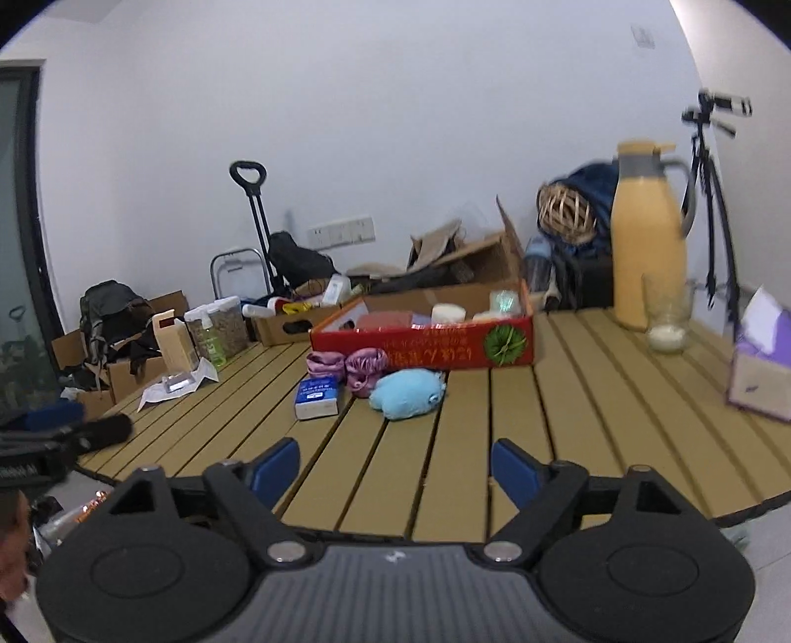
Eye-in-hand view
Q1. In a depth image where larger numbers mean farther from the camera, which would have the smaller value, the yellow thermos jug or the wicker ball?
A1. The yellow thermos jug.

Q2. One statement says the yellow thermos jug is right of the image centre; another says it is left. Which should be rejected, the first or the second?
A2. The second.

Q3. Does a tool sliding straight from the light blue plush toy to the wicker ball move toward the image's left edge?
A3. No.

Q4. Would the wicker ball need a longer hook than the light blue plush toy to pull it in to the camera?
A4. Yes.

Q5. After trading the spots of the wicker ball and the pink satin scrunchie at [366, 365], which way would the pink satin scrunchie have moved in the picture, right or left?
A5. Right.

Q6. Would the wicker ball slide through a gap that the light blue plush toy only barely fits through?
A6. No.

